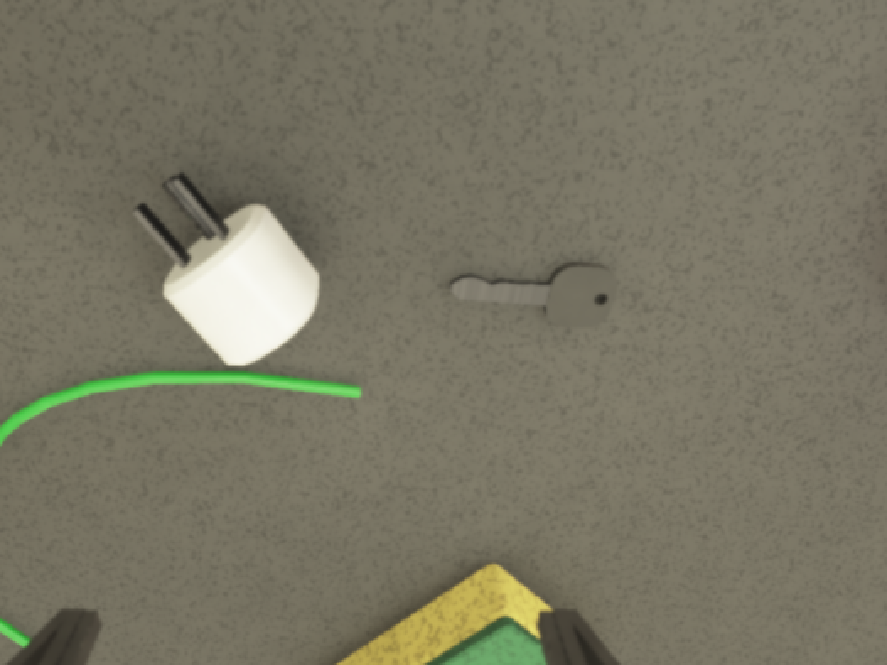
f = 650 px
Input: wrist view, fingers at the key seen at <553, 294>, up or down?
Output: Up.
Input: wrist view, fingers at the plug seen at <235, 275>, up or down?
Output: Up.
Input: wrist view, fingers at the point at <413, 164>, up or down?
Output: Up.
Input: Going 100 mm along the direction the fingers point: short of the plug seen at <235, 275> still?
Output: No.
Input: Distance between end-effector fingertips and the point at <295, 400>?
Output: Approximately 105 mm.
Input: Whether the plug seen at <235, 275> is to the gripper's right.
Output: No.
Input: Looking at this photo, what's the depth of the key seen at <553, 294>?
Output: Approximately 194 mm.
